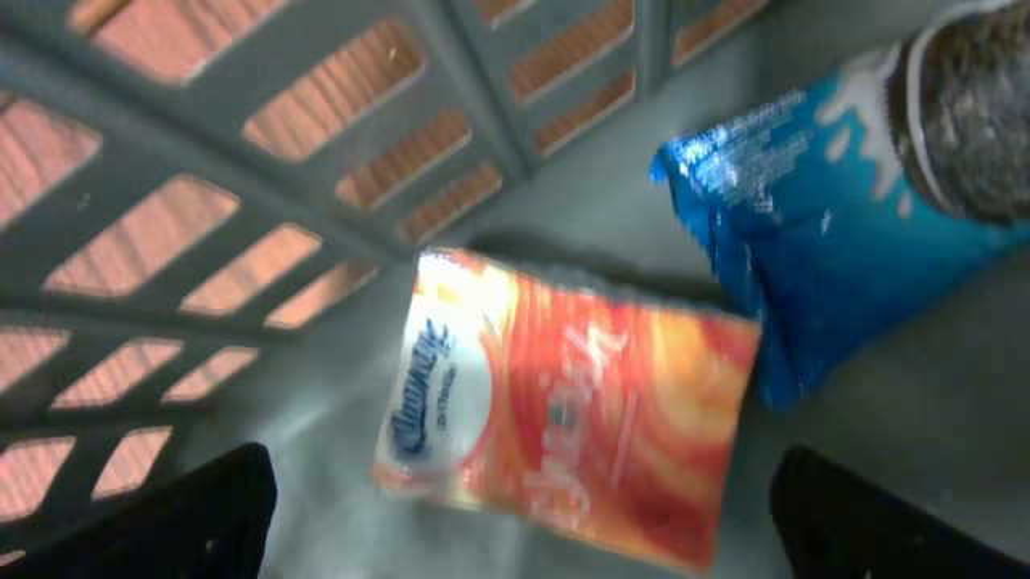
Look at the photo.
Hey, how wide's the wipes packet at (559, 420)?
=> The wipes packet at (559, 420) has a width of 6.7 cm.
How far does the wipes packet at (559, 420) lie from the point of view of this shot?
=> The estimated depth of the wipes packet at (559, 420) from the camera is 10.2 cm.
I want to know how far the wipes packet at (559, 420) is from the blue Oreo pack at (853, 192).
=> Measured point to point, the wipes packet at (559, 420) and the blue Oreo pack at (853, 192) are 7.4 cm apart.
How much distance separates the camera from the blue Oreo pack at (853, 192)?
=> The depth of the blue Oreo pack at (853, 192) is 10.3 cm.
